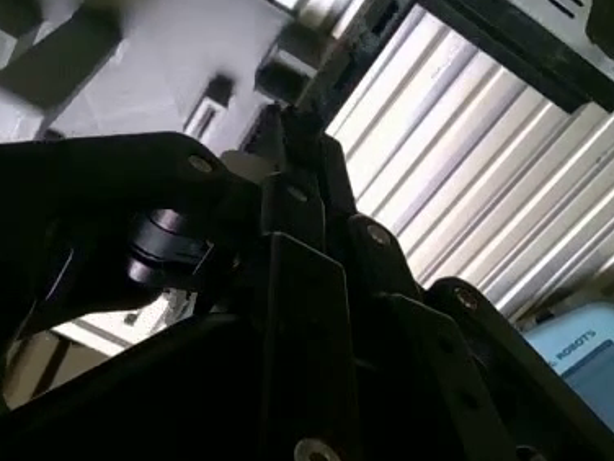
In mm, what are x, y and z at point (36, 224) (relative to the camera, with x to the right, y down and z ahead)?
(-33, -1, 79)

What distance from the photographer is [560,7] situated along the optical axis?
202 millimetres

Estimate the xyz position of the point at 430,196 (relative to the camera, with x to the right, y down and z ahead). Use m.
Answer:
(0.081, -0.023, 0.429)

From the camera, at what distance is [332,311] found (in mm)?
89

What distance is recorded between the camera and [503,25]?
0.733ft

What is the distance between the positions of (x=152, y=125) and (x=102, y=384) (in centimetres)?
34.2

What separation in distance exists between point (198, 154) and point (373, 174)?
1.030ft

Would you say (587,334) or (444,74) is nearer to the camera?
(444,74)

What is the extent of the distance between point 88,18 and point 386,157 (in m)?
0.199

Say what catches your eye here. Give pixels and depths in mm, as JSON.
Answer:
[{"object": "ram", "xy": [366, 30], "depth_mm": 151}]

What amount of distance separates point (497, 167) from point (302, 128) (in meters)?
0.292

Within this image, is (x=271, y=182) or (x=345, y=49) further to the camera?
(x=345, y=49)

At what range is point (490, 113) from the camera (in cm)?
39.8

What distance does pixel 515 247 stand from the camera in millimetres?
451

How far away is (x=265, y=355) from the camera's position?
75 mm

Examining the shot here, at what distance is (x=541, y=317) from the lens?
1.510 ft

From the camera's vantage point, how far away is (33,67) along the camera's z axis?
0.273m
